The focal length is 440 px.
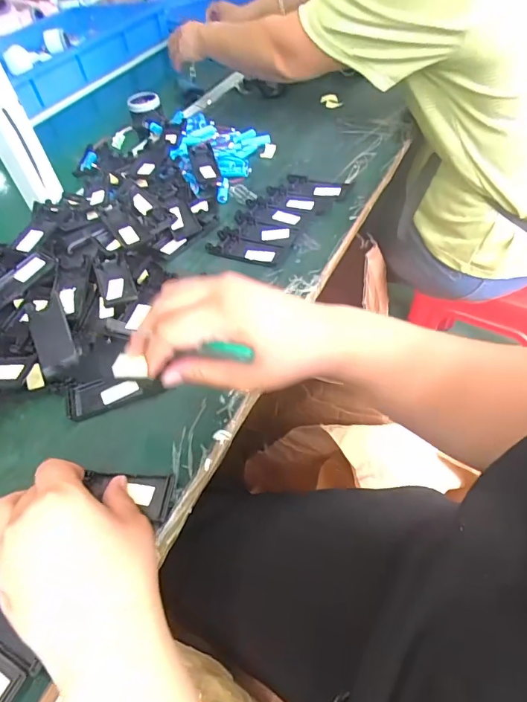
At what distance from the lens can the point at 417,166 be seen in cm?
73.9

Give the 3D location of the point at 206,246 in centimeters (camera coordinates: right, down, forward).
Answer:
(-7.1, -13.0, 55.4)

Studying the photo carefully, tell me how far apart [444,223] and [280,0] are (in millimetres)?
533

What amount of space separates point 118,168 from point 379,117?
44.3 cm

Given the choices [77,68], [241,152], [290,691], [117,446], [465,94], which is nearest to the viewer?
[117,446]

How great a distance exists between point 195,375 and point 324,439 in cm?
45.3

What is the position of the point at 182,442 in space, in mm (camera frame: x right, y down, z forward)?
(-72, 81, 394)

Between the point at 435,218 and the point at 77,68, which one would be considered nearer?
the point at 435,218

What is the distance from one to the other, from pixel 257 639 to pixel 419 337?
0.34 metres

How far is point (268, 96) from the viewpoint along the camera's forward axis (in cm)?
88.0

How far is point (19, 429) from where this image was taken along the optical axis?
41.8 cm

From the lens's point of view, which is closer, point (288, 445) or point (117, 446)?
point (117, 446)

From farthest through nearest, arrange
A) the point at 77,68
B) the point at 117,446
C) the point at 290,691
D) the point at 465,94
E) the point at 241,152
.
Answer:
the point at 77,68, the point at 241,152, the point at 465,94, the point at 290,691, the point at 117,446

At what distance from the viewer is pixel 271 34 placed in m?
0.63

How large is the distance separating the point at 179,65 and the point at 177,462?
767mm

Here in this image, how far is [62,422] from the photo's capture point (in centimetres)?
41.9

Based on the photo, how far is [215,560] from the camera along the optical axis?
1.556ft

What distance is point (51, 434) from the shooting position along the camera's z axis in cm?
41.4

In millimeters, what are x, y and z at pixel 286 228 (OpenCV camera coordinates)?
(30, -159, 576)

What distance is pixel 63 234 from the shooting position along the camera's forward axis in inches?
22.67

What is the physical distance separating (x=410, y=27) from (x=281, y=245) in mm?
307

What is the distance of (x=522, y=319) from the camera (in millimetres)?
834

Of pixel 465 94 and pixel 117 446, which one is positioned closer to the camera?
pixel 117 446
